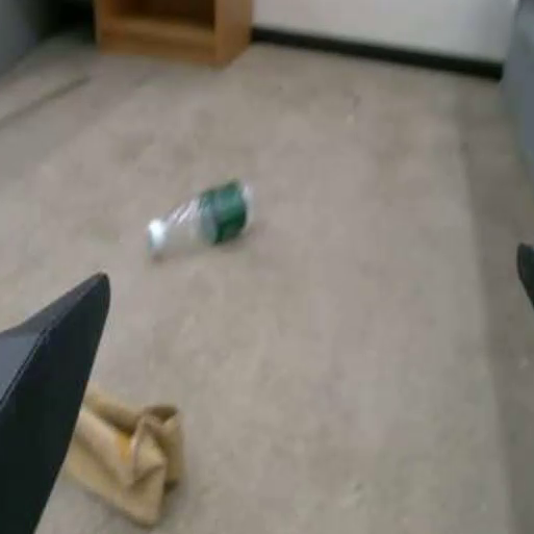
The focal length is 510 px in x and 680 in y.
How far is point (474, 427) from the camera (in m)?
0.53
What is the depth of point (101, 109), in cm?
118.2
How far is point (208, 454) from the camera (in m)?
0.49
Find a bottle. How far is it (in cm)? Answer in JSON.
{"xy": [218, 214], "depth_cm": 74.5}
